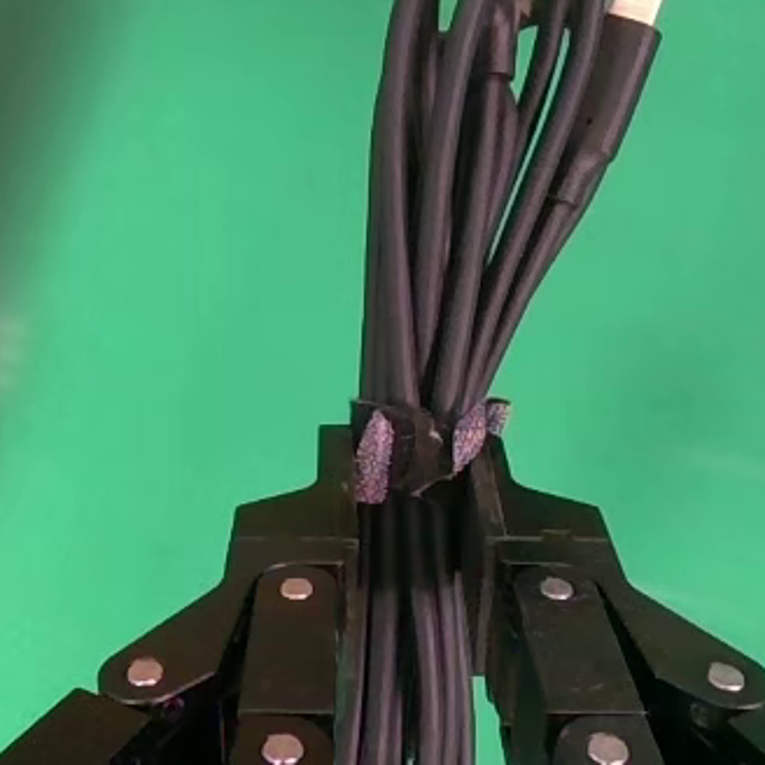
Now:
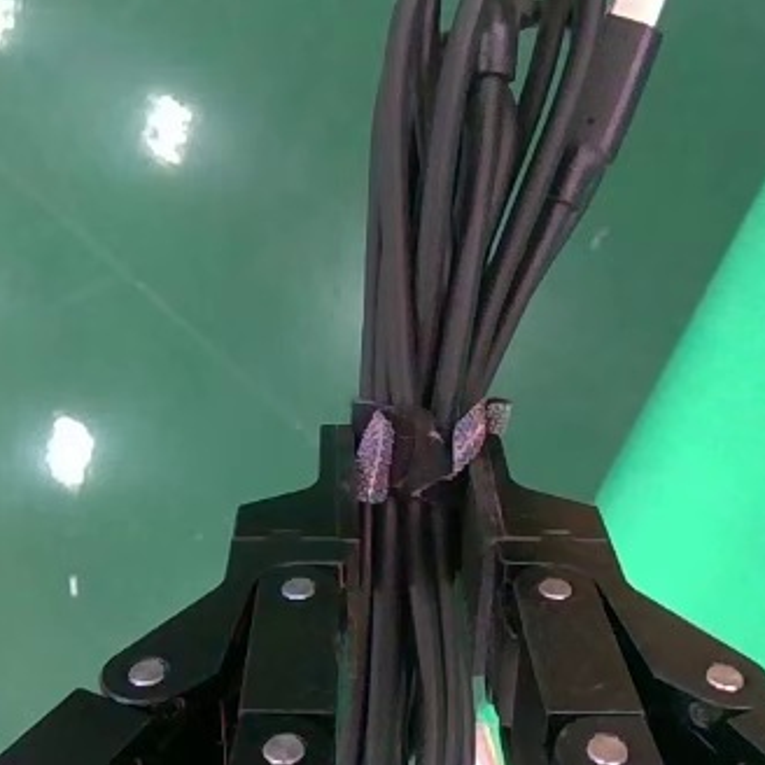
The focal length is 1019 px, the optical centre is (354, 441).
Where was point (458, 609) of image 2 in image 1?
moved
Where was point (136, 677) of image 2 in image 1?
on the gripper
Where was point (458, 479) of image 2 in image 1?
on the gripper
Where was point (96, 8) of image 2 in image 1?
out of view
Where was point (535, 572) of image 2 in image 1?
on the gripper
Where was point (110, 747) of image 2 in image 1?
on the gripper
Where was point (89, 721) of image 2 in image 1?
on the gripper
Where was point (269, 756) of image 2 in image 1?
on the gripper
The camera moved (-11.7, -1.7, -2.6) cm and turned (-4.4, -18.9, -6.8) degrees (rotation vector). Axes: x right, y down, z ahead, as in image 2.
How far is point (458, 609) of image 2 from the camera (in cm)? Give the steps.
Same point in image 1: it moved, so can't triangulate
Estimated depth ≈ 15.2 cm
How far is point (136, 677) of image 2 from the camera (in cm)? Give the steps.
Same point in image 1: it moves with the camera, so can't triangulate
Estimated depth ≈ 10.7 cm
